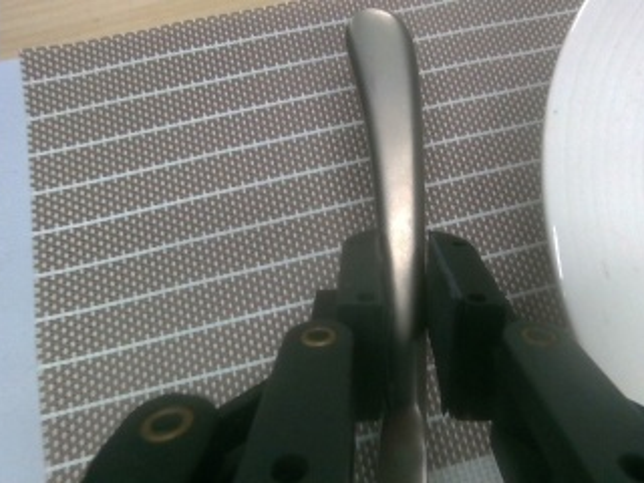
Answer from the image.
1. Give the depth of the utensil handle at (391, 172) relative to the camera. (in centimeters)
Roughly 9.9 cm.
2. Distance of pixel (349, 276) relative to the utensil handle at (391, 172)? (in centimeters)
Roughly 2.9 cm.
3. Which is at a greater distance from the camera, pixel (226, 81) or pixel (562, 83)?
Pixel (226, 81).
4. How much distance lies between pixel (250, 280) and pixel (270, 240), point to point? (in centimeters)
Roughly 1.3 cm.
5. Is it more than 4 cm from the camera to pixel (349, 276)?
Yes.
